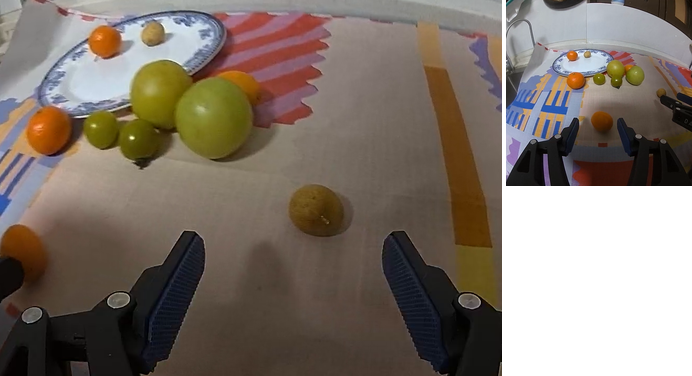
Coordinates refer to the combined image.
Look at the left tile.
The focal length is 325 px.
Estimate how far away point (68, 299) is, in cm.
13.0
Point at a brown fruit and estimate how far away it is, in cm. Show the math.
Pixel: (317, 209)
Edge pixels: (287, 210), (345, 210)
Span in the image = 345 - 287 = 58 px
True span ≈ 2.8 cm
Distance = focal length · true span / span in the image = 325 · 2.8 / 58 = 15.7 cm
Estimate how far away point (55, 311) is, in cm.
12.4
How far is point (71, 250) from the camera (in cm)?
15.3
